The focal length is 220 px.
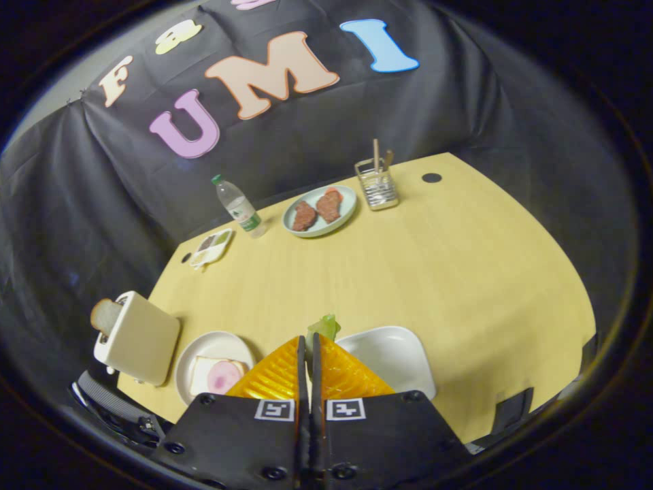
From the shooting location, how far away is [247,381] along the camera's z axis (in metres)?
0.083

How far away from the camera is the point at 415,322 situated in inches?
11.37

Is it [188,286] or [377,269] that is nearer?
[377,269]

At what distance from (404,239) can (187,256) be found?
0.781m

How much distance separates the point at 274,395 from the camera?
0.244ft

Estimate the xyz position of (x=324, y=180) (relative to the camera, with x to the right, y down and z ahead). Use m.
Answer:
(-0.007, -0.282, 0.821)

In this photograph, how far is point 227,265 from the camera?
0.597 m

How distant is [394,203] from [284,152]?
47.7 cm

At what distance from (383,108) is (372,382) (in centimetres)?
82.8

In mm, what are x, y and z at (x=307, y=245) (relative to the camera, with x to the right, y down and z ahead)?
(-46, 1, 533)

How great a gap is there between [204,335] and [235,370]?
0.395 feet

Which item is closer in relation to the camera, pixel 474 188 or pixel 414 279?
pixel 414 279

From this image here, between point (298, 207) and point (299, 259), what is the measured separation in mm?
222

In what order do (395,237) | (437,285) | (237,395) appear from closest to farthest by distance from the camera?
(237,395) → (437,285) → (395,237)

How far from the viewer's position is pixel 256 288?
1.545 ft

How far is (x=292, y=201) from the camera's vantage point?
764 millimetres

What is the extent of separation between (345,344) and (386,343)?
0.198 feet

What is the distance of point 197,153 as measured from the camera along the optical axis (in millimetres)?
726

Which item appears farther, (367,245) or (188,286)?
(188,286)

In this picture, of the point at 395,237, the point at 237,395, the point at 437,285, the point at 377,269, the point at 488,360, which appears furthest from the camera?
the point at 395,237

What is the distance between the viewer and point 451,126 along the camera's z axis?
604 mm

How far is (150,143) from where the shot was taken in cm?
64.8

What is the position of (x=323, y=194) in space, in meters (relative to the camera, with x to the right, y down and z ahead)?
(-0.008, -0.176, 0.669)
